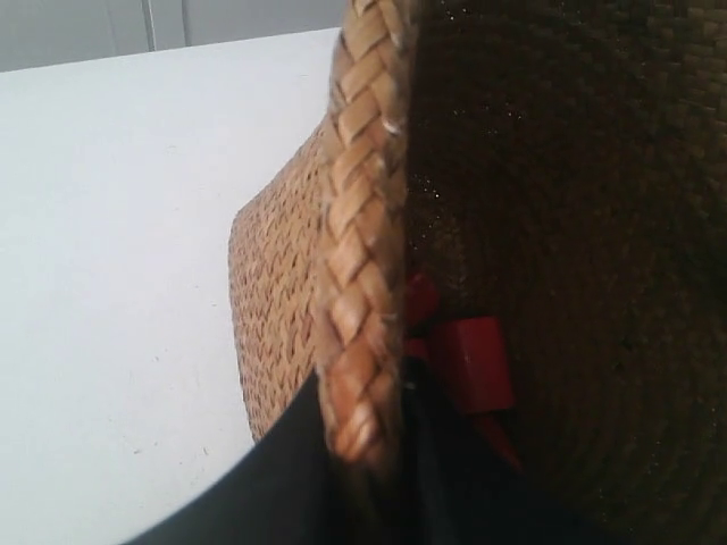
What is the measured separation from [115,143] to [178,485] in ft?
1.062

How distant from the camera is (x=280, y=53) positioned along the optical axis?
66.4cm

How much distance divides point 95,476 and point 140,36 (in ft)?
1.690

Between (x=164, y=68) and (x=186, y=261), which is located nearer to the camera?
(x=186, y=261)

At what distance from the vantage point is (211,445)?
359mm

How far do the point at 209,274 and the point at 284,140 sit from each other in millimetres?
181

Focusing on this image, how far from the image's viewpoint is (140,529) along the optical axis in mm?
323

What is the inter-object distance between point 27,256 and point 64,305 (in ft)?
0.191

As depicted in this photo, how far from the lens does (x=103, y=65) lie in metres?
0.596

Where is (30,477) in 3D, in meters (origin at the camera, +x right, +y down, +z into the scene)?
(-0.195, 0.136, 0.332)

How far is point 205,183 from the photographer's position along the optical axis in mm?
508

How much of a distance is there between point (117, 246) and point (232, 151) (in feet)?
0.486

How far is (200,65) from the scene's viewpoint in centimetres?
62.4

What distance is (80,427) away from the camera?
1.163 feet

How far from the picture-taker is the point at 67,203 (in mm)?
469

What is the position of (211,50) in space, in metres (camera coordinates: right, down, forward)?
(-0.171, -0.225, 0.644)

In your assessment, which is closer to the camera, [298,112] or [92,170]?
[92,170]

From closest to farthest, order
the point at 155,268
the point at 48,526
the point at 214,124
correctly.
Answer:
1. the point at 48,526
2. the point at 155,268
3. the point at 214,124

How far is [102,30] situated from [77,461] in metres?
0.497

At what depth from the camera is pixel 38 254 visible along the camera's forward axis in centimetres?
43.2

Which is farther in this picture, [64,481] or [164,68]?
[164,68]

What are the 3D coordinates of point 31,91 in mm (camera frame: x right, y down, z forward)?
(-322, -152, 552)

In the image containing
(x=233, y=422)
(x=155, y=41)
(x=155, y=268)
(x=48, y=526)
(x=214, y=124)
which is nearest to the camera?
(x=48, y=526)
